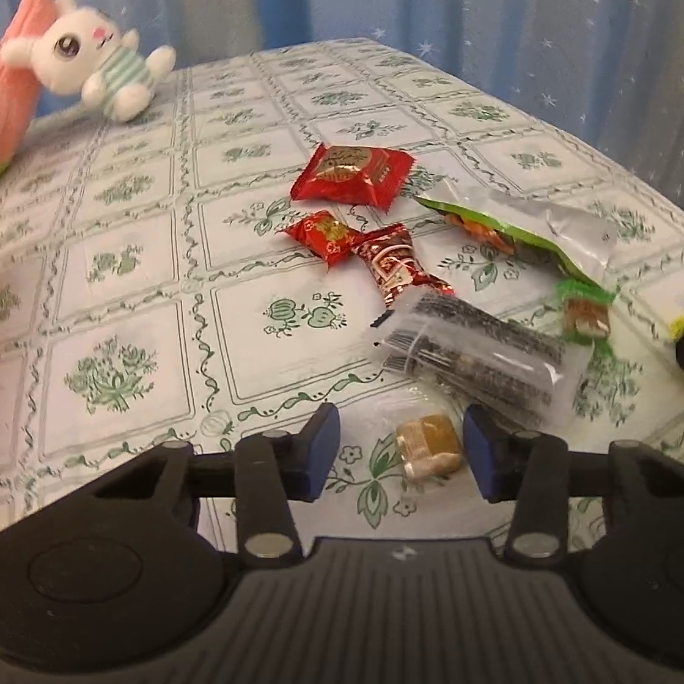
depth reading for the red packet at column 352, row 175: 26 cm
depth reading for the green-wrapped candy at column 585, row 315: 20 cm
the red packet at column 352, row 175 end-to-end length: 6 cm
